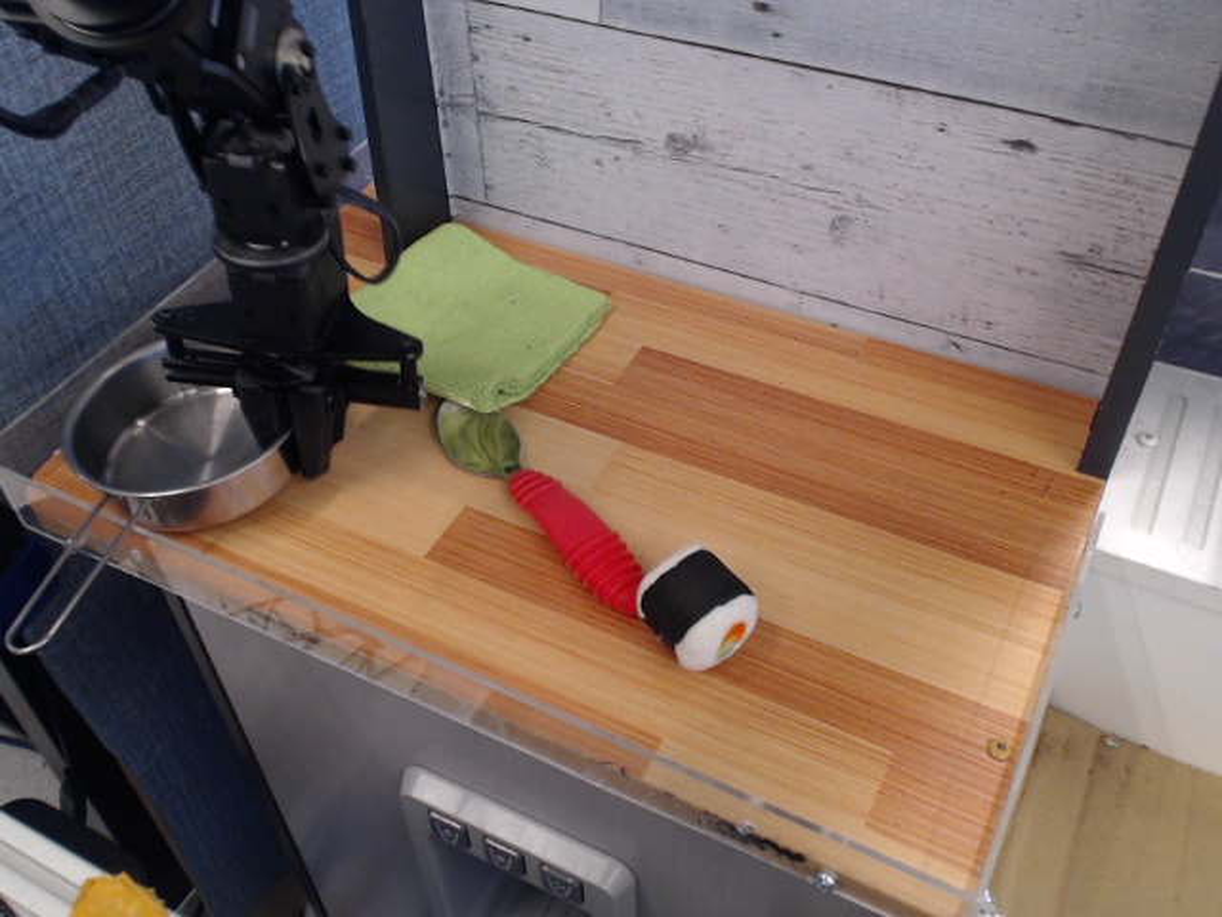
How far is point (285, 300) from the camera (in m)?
0.417
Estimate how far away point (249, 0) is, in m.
0.326
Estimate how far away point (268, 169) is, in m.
0.380
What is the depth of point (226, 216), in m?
0.395
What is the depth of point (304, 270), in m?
0.411
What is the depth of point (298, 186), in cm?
39.5
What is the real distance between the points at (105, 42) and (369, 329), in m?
0.171
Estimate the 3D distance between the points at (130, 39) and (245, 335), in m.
0.158
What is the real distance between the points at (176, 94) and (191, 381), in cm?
12.5
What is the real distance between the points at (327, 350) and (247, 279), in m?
0.039
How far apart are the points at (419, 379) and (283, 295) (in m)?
0.063
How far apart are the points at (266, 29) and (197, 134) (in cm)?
6.4
